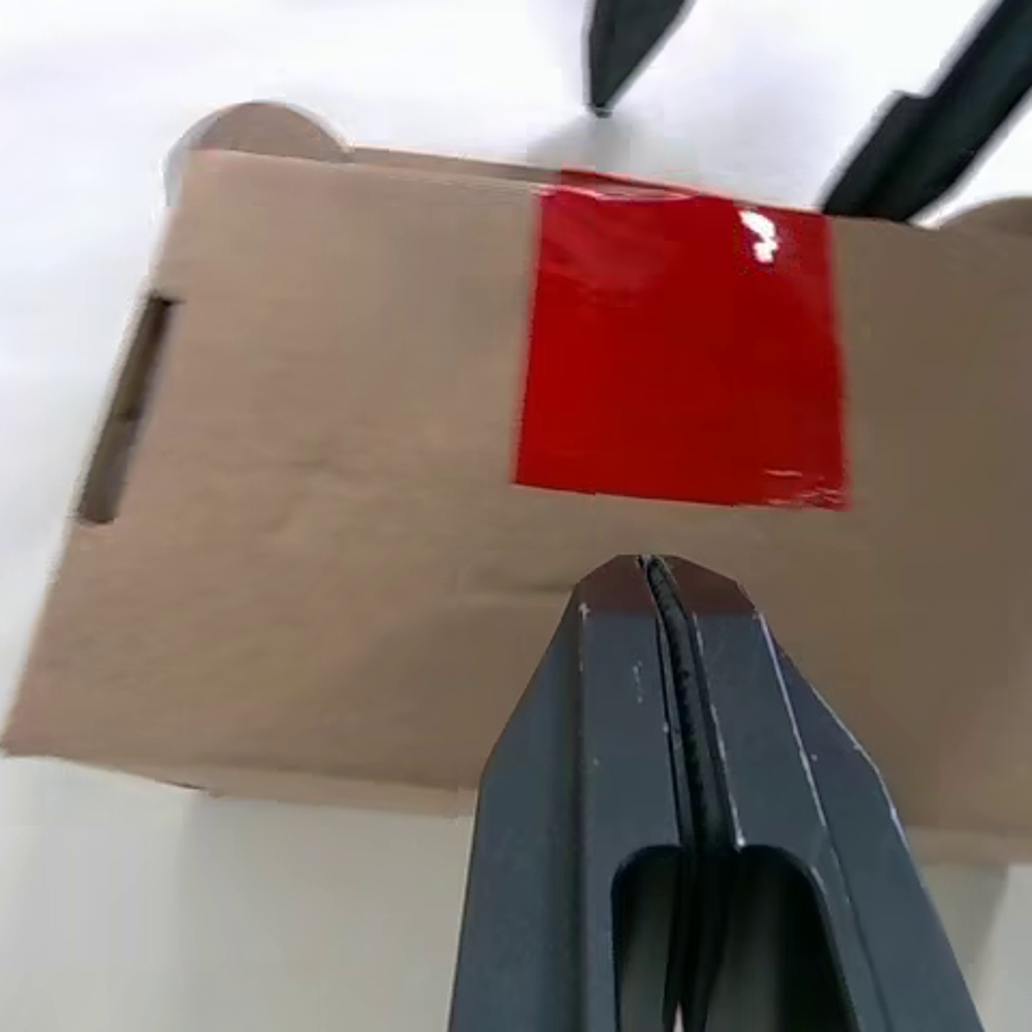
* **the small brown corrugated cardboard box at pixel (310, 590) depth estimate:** 10 cm
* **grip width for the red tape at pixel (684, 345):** 4 cm
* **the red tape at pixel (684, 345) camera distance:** 11 cm
